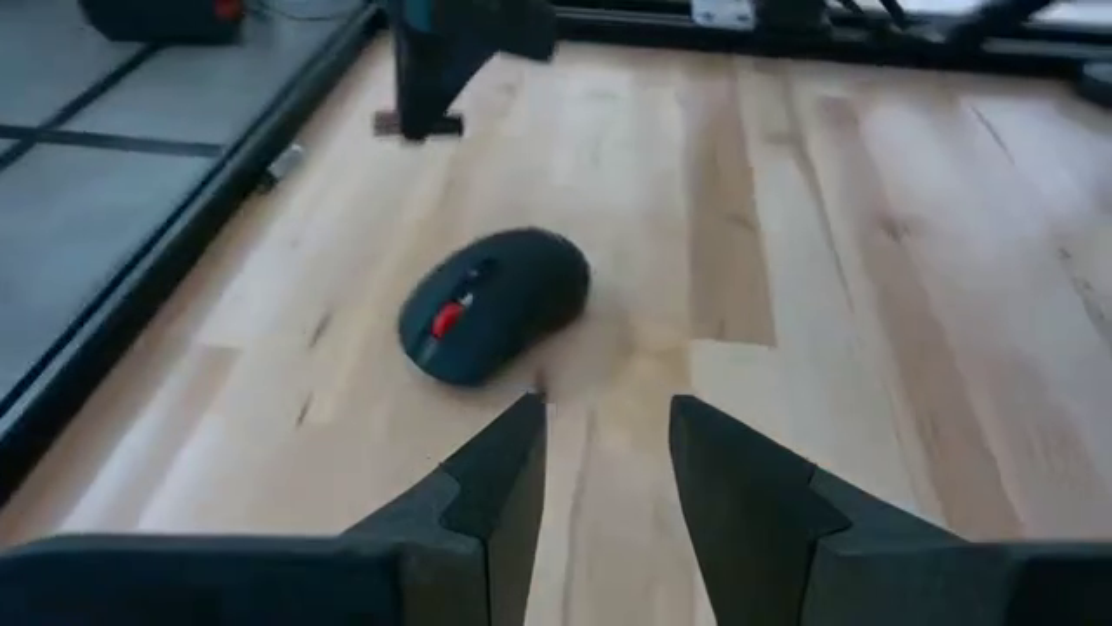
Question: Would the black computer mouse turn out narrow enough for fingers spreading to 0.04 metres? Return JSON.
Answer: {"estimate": false}

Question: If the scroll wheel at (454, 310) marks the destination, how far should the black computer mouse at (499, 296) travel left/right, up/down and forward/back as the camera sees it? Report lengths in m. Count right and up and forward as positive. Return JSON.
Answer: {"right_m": -0.020, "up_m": -0.006, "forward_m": -0.003}

